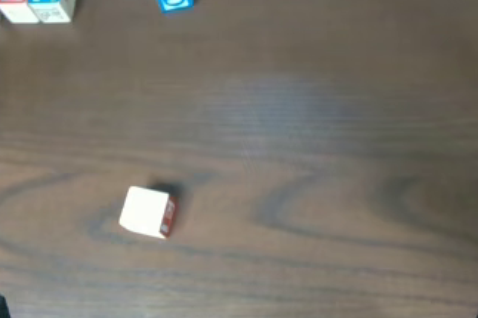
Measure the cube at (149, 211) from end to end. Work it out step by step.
True size ≈ 3.8 cm
Edge pixels: (123, 205), (173, 218)
Size in the image = √((173 − 123)² + (218 − 205)²) = 52 px
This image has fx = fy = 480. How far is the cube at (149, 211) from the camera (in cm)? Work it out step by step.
Distance = focal length × true size / size in the image = 480 × 3.8 / 52 = 35.1 cm
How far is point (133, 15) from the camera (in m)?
0.446
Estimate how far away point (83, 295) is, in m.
0.366
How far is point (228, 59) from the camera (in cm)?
42.2
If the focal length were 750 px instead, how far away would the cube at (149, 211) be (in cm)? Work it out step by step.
Distance = focal length × true size / size in the image = 750 × 3.8 / 52 = 54.8 cm
